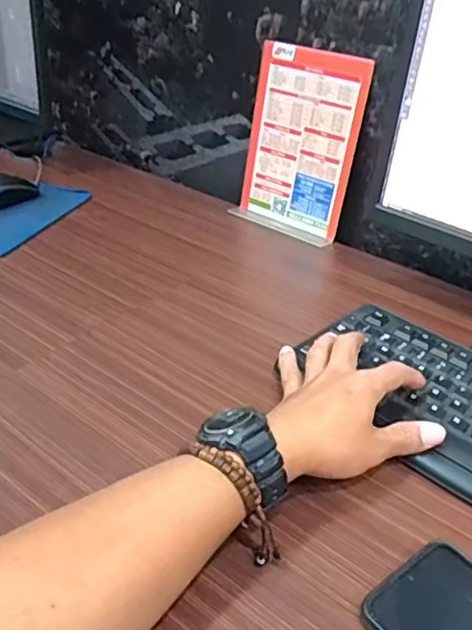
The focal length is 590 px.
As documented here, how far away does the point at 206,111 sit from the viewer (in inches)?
34.02

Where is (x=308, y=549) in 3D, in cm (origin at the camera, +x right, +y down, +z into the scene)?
(4.6, 14.9, 37.1)

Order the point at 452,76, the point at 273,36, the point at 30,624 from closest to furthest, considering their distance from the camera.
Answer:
the point at 30,624 < the point at 452,76 < the point at 273,36

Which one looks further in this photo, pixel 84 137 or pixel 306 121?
pixel 84 137

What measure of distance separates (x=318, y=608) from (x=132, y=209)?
0.613m

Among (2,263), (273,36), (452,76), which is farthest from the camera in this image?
(273,36)

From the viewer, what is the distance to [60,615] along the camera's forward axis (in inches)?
10.31

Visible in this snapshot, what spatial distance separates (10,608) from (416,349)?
1.291ft

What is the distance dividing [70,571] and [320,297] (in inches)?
18.49

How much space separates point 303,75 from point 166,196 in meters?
0.262

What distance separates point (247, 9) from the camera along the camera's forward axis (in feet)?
2.460

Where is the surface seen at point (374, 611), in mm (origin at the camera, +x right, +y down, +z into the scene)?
(78, 167, 326)

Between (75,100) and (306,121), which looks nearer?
(306,121)

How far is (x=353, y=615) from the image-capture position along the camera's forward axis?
13.21 inches

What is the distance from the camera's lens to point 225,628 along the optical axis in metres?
0.325

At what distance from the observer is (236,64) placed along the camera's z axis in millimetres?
793

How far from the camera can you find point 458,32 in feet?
1.713

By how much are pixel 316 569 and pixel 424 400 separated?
177 mm

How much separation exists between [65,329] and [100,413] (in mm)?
115

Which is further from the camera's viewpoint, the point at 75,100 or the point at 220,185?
the point at 75,100

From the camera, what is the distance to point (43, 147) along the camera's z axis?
0.995 meters

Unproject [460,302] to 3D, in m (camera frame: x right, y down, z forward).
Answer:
(0.266, -0.014, 0.703)

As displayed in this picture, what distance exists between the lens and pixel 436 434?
0.425m
